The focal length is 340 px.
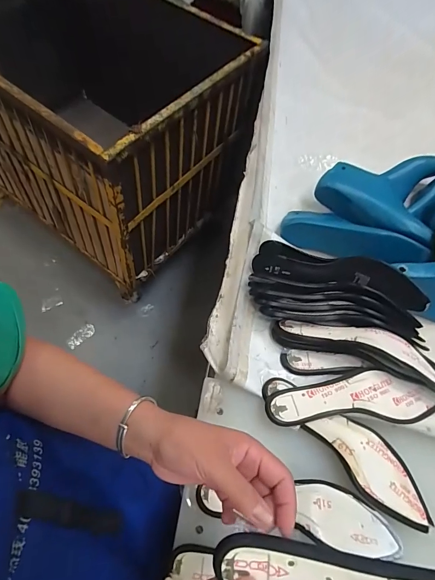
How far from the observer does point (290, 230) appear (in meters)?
0.662

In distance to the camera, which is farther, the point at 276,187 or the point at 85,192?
the point at 85,192

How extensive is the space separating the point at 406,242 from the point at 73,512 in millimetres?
645

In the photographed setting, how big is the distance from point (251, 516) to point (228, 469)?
37mm

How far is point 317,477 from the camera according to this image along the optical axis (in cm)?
45.0

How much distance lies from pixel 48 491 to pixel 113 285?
1.284m

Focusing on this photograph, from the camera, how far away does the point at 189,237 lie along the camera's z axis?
5.165 ft

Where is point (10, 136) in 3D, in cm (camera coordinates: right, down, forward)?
(-69.2, -49.6, 112.2)

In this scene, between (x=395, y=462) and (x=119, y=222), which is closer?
(x=395, y=462)

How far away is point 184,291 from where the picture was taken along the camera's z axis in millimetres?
1534

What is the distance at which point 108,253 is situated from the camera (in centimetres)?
124.4

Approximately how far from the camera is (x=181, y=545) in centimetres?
39.7

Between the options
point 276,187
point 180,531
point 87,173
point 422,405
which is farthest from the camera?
point 87,173

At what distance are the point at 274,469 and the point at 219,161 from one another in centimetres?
125.8

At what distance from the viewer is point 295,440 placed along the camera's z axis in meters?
0.479

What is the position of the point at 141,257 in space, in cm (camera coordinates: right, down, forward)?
(-28.6, -10.6, 124.6)

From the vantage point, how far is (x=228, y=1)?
6.478 feet

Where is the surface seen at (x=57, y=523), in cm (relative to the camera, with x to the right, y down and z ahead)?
(-16.6, 24.4, 31.5)

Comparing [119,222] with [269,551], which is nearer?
[269,551]

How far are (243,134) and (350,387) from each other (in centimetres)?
106.0

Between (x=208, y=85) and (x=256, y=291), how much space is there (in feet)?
2.344

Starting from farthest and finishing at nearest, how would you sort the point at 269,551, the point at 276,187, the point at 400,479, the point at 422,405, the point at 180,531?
the point at 276,187 → the point at 422,405 → the point at 400,479 → the point at 180,531 → the point at 269,551

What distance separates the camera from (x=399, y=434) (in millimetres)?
503
